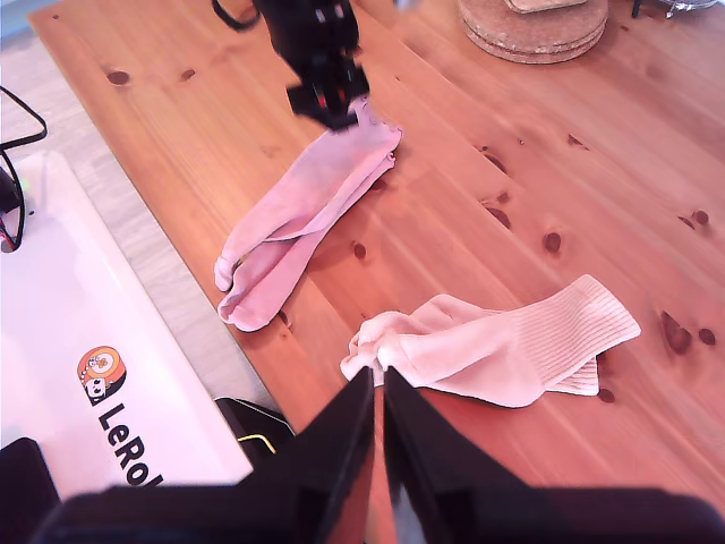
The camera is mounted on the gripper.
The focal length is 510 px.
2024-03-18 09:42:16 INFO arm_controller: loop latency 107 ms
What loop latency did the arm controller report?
The arm controller reported a loop latency of 107 ms.
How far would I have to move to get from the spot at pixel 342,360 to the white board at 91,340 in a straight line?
roughly 21.2 cm
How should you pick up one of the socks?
Pinch the soft fabric gently and lift it slowly so it doesn't snag or drag.
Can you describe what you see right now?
Pink socks are lying on a knotty wooden table, with dark gripper jaws in the foreground, another dark device at the top and a white surface with a cartoon logo on the left.
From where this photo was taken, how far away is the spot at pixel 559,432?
roughly 40.3 cm
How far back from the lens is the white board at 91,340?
roughly 43.4 cm
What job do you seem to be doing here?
Handling or sorting socks
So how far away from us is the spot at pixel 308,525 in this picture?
roughly 6.1 cm
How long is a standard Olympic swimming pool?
50 metres
